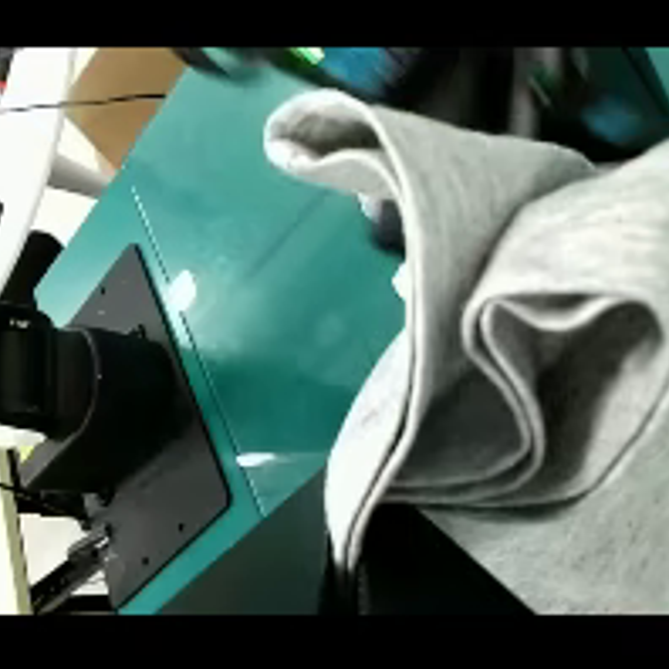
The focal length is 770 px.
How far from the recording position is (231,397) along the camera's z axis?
604mm

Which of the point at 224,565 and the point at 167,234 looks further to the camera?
the point at 167,234

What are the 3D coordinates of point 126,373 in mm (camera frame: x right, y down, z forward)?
(-169, 32, 622)

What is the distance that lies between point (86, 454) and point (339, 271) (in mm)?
261

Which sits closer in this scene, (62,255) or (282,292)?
(282,292)

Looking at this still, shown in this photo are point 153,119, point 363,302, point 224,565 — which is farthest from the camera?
point 153,119

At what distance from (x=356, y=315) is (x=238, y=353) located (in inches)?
4.78

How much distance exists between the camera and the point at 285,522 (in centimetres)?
13.3

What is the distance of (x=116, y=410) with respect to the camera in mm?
614

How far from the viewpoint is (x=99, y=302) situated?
2.473ft

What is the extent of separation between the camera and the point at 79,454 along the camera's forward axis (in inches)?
24.27

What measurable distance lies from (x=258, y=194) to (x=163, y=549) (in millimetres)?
299

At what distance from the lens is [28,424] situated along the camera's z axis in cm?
57.7

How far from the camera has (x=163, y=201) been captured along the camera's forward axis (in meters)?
0.71

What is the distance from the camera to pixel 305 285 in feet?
1.87

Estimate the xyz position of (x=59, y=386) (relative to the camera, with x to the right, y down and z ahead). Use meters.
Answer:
(-0.212, 0.040, 0.587)

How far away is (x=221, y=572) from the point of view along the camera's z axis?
4.45 inches

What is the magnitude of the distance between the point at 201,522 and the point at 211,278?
20.0 centimetres

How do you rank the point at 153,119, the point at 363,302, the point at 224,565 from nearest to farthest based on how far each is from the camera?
the point at 224,565
the point at 363,302
the point at 153,119

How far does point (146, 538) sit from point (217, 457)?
108 mm

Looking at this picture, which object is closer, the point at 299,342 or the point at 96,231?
the point at 299,342

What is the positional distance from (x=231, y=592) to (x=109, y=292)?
0.67 meters

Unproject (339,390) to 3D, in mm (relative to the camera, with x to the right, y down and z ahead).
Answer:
(3, 38, 529)
